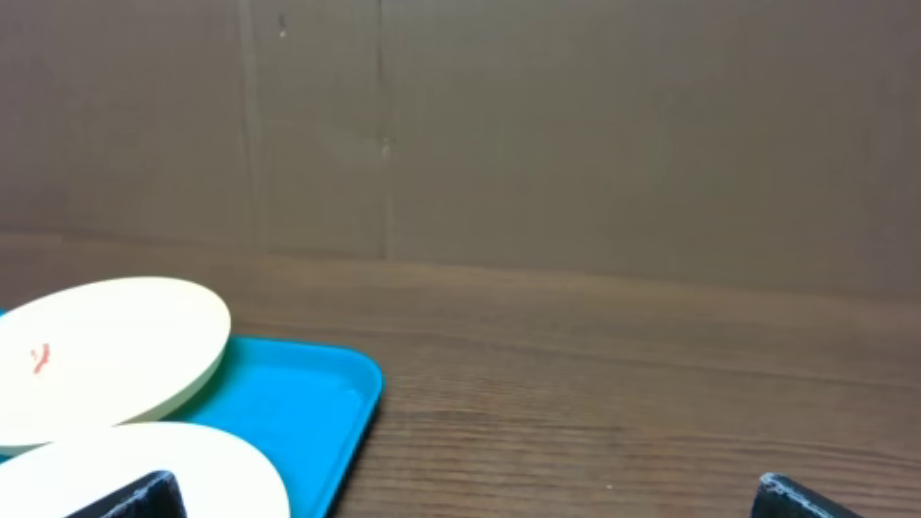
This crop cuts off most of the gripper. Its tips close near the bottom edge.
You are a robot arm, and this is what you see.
Relative to my fingers, the white plate at pixel (233, 491) is on my left.
The range from the camera to the white plate at pixel (233, 491) is 32.2 cm.
